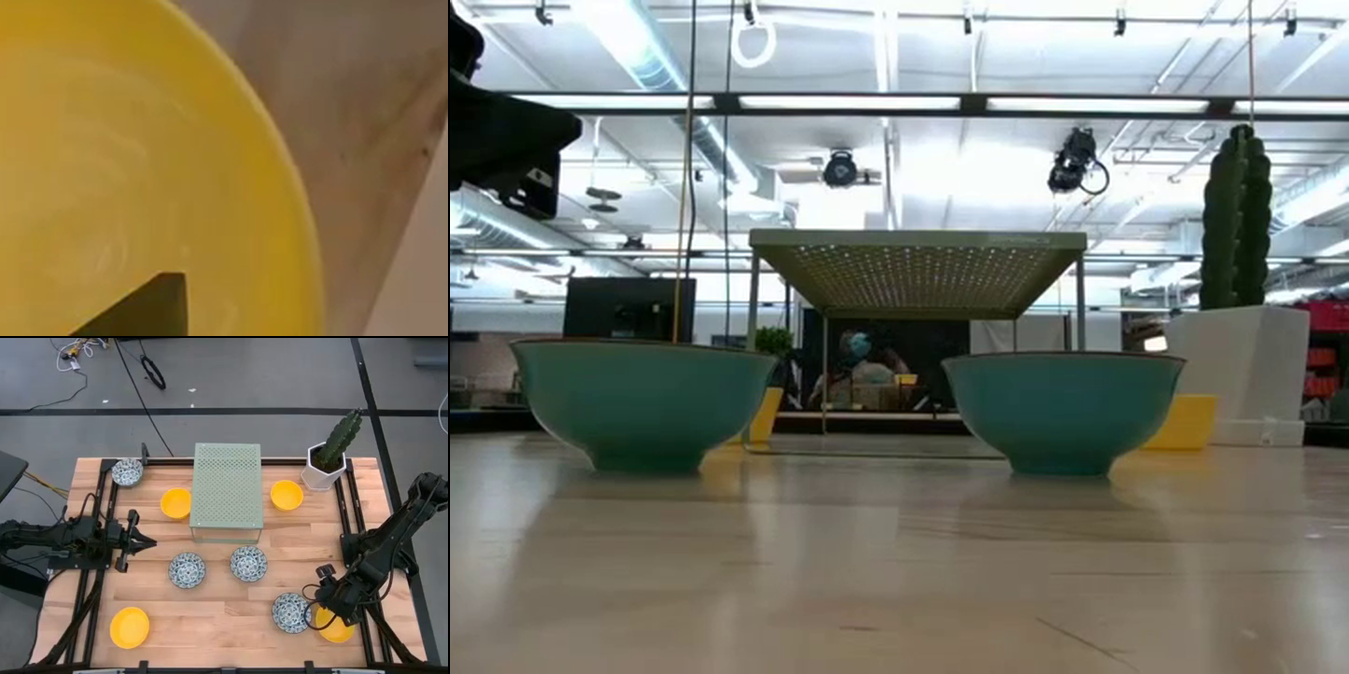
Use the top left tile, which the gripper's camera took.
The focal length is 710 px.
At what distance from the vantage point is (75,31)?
144mm

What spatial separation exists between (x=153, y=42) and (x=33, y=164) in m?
0.04

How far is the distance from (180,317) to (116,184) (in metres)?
0.06

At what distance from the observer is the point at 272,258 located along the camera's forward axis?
13.8 centimetres

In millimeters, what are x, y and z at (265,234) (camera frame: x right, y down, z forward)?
(8, 13, 140)

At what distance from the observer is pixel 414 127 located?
142mm

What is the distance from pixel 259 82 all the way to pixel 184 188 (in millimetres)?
27

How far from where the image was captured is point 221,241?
147 millimetres

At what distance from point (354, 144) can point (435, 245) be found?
0.03 metres

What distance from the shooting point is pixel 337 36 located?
14.3cm

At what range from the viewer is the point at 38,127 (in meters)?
0.15

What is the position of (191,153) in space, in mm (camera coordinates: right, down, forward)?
(-7, -3, 147)

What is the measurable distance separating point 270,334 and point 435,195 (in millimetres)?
44

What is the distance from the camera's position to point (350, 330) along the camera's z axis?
0.15m

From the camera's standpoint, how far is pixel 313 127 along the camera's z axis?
0.478 ft

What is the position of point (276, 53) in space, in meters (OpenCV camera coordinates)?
(0.011, -0.024, 0.146)

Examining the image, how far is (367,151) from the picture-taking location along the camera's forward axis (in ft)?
0.47

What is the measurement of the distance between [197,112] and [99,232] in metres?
0.03
